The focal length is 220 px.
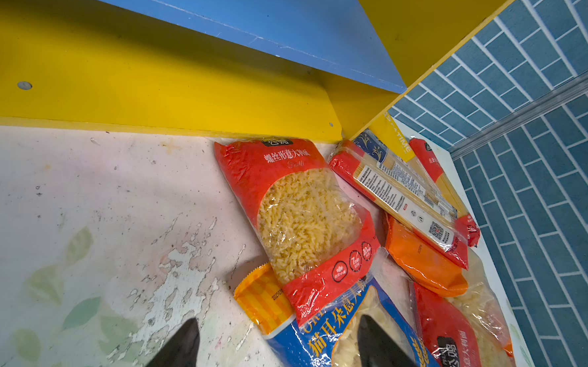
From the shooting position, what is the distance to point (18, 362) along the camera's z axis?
0.444 feet

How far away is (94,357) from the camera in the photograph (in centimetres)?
15.7

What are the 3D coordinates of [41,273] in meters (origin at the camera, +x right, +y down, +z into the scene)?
(-0.205, 0.068, 0.161)

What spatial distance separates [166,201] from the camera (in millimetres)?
238

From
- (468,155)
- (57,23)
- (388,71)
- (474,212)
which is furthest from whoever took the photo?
(468,155)

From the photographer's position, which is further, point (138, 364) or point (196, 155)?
point (196, 155)

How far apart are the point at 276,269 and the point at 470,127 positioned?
2.756 feet

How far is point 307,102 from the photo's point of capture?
1.478ft

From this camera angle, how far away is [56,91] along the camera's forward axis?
216mm

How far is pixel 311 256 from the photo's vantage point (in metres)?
0.24

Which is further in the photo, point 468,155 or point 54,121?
point 468,155

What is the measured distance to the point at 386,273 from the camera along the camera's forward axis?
0.38 meters

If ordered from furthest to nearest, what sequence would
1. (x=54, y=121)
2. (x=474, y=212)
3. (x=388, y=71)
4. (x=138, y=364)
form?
1. (x=474, y=212)
2. (x=388, y=71)
3. (x=54, y=121)
4. (x=138, y=364)

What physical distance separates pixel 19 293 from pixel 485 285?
2.025ft

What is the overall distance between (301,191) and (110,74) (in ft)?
0.86

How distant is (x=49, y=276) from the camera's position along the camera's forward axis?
0.16 m

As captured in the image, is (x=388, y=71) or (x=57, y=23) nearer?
(x=57, y=23)

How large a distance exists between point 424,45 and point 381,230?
281mm

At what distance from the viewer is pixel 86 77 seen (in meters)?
0.24

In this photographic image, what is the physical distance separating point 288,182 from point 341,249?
0.10 m

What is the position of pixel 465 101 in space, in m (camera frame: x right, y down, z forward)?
(0.485, -0.216, 0.694)

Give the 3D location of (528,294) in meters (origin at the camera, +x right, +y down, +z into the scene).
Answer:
(0.607, 0.269, 0.612)

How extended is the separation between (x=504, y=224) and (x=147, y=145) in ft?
2.99
